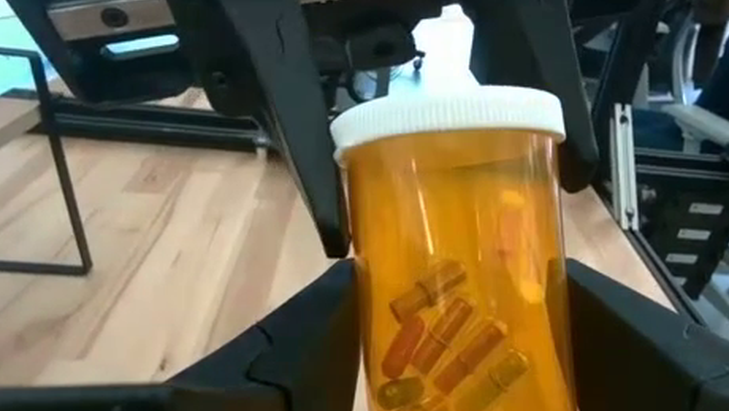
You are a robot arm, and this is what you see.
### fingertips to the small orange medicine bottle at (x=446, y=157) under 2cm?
no

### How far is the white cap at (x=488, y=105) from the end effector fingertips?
~4.2cm

